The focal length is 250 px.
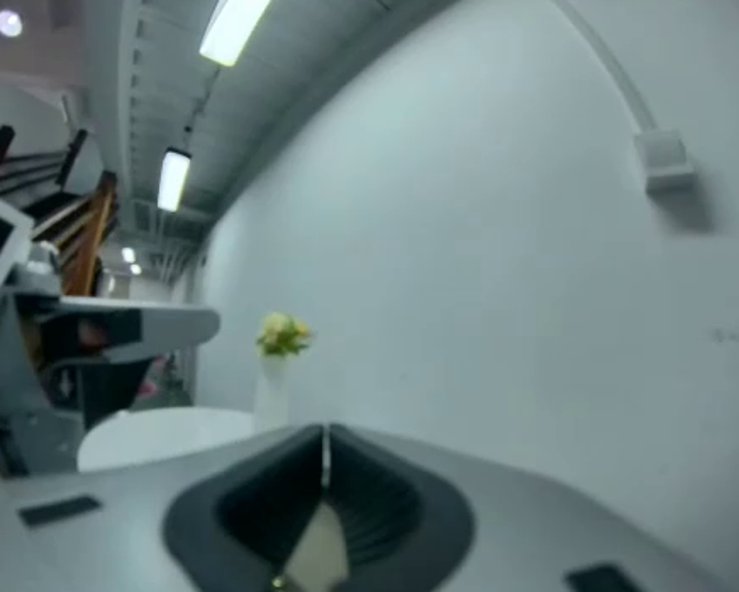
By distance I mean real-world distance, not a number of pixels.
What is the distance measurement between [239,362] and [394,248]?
47.24 inches

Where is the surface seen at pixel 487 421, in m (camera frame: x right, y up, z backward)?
(0.219, -0.223, -0.424)

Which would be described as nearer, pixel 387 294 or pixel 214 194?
pixel 387 294

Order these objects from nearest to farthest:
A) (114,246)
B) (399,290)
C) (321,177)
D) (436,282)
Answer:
(436,282), (399,290), (321,177), (114,246)

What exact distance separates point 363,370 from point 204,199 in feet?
10.855

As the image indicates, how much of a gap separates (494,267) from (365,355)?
1.245ft

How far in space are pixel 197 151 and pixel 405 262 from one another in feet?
8.195

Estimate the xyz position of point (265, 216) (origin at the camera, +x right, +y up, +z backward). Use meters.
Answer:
(-0.627, 0.497, -1.437)

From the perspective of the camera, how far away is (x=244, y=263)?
157.5cm

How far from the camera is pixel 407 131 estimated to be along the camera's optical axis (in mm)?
690

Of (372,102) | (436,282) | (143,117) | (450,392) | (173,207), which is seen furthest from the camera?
(173,207)

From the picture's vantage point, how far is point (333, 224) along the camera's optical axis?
0.884 m

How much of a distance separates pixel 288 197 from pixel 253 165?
1.141 meters

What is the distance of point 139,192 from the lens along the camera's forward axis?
2368 mm

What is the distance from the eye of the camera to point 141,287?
3367 mm

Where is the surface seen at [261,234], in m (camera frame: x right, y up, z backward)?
(-0.640, 0.376, -1.422)

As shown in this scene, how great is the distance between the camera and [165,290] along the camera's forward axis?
374.3 centimetres

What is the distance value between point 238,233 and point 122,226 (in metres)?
3.146

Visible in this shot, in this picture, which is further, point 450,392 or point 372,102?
point 372,102

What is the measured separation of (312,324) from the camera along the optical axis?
2.848 feet

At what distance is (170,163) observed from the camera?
5.148ft

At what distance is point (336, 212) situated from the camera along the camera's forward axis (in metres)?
0.883

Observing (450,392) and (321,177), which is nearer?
(450,392)
